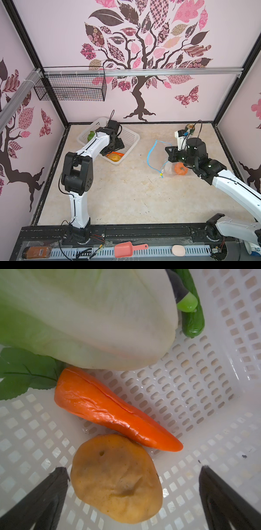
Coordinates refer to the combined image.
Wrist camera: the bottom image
the carrot near (114, 414) z-depth: 13.6cm.
forward gap from the gripper tips along the gripper's pointing direction to the potato near (116, 479): 1.4cm.
delta to the basket near (259, 336) (gripper frame): 12.2cm right / 7.1cm up / 8.2cm forward.
TCP centering move for the potato near (116, 479): 1.1cm left / 2.2cm down.
tool-frame planar fingertip move to the carrot near (114, 414): 1.4cm left / 1.1cm up.
